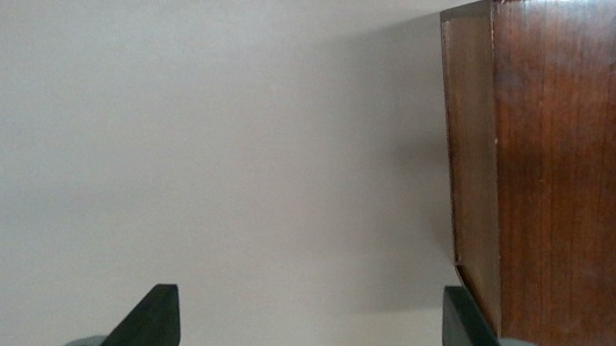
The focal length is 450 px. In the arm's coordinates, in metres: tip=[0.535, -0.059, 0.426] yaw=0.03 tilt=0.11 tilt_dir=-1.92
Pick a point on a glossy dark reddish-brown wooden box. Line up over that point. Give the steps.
Glossy dark reddish-brown wooden box: at (575, 88)
Spot straight below the gripper: (344, 124)
Error right in the picture ≈ 0.194 m
Error up in the picture ≈ 0.060 m
Picture right, in the arm's axes = (cos(yaw), sin(yaw)) = (cos(0.03), sin(0.03)) = (1.000, 0.030)
Picture up, in the arm's axes = (-sin(yaw), cos(yaw)) = (-0.030, 1.000)
Move = error right × picture right + error up × picture up = 0.194 × (1.000, 0.030) + 0.060 × (-0.030, 1.000) = (0.192, 0.066) m
Target = tip + move = (0.535, -0.059) + (0.192, 0.066) = (0.727, 0.007) m
Distance to move = √(0.192² + 0.066²) = 0.203 m
Lined up to begin with (within 0.02 m)? 0.203 ≥ 0.02, so no
